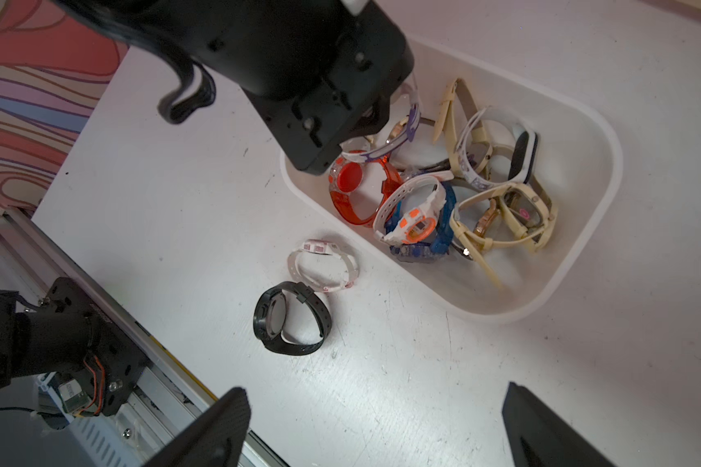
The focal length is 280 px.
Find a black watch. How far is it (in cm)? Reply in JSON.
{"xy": [271, 304], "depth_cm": 25.2}
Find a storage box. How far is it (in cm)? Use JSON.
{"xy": [580, 154], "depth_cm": 21.2}
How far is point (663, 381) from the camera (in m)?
0.202
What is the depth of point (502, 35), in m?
0.291
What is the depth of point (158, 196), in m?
0.364
